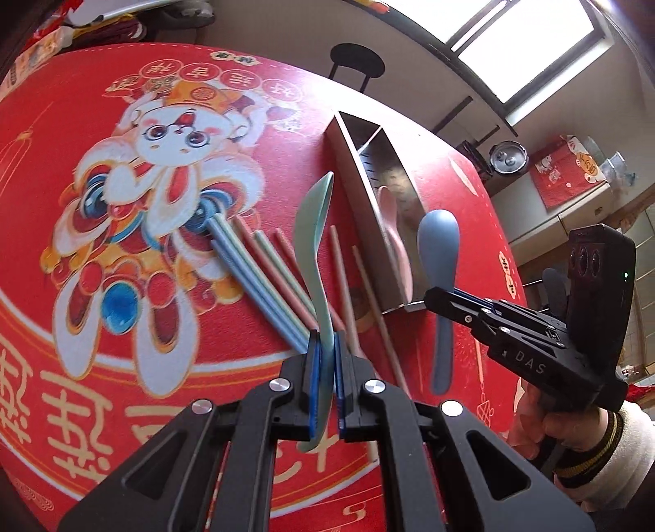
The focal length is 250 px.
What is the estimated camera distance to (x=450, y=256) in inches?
6.76

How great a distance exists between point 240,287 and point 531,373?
21.1cm

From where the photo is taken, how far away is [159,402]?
0.130m

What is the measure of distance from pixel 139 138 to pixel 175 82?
0.143 meters

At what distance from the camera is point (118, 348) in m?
0.128

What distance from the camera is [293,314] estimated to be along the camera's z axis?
20.0 cm

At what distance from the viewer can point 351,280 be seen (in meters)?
0.246

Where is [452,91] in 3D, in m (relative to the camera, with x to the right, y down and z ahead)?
(0.699, -1.002, 0.993)

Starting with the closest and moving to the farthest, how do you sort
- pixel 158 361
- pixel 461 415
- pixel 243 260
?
1. pixel 461 415
2. pixel 158 361
3. pixel 243 260

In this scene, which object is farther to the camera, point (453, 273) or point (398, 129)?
point (398, 129)

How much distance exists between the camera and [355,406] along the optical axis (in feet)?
0.243

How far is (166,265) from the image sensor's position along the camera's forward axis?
16.9 centimetres

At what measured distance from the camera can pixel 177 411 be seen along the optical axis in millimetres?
134

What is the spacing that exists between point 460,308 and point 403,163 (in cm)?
23.8

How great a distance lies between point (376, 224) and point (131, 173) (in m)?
0.252

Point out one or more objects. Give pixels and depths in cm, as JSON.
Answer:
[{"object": "green spoon", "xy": [314, 229], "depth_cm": 12.7}]

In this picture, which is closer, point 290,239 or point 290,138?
point 290,239

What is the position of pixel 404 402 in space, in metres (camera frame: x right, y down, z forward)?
(0.025, 0.042, 0.071)
